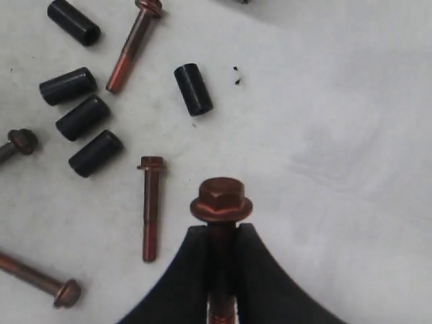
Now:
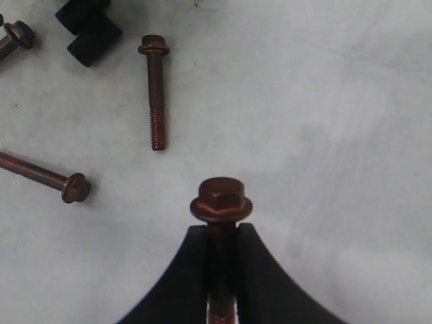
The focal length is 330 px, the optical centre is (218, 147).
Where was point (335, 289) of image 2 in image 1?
out of view
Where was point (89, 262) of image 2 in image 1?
out of view
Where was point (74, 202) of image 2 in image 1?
[63, 306]
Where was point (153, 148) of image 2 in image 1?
[143, 259]
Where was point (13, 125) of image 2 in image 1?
[8, 223]
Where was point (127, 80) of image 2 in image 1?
[123, 190]
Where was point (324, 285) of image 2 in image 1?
out of view
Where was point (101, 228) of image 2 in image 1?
out of view
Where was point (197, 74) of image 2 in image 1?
[191, 191]
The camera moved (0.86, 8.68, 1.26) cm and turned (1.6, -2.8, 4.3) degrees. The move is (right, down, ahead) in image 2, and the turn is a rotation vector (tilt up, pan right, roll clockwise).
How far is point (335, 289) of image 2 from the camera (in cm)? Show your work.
Same point in image 1: out of view, so can't triangulate
Estimated depth ≈ 20.7 cm
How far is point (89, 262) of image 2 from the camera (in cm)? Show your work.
Same point in image 1: out of view, so can't triangulate
Estimated depth ≈ 22.2 cm
